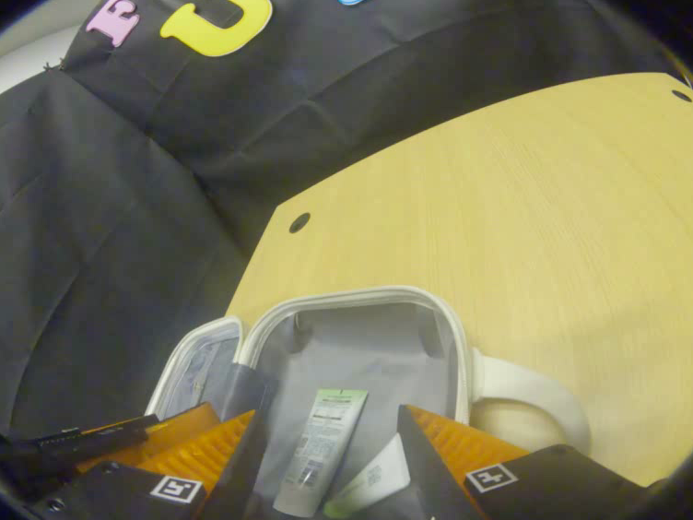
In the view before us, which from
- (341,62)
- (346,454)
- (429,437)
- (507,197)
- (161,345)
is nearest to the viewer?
(429,437)

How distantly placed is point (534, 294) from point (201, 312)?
1035 millimetres

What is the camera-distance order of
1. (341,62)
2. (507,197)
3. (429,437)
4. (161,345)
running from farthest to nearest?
(161,345)
(341,62)
(507,197)
(429,437)

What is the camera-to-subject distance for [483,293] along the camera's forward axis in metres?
0.24

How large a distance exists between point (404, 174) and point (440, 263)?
21.3cm

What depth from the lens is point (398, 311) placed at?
8.52 inches

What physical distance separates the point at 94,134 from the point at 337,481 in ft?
3.49

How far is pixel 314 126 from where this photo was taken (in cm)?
71.6

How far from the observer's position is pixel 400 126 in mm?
656

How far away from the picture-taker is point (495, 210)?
28.3 cm

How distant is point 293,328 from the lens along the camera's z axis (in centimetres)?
30.5

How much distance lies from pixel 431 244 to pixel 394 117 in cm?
49.9

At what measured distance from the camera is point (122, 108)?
1.907ft

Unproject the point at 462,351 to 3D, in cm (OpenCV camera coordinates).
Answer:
(6.9, 5.9, 15.5)

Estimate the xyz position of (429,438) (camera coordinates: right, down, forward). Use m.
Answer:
(0.036, 0.081, 0.096)

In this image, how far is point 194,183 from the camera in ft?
2.98

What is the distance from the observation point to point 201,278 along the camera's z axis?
0.99 metres

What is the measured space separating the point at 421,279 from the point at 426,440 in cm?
20.7

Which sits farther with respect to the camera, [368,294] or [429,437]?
[368,294]

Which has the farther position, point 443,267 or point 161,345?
point 161,345

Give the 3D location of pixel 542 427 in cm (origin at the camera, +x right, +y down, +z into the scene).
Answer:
(13.8, 12.4, 13.5)

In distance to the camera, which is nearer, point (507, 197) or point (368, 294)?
point (368, 294)

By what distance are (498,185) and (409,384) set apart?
0.853 ft
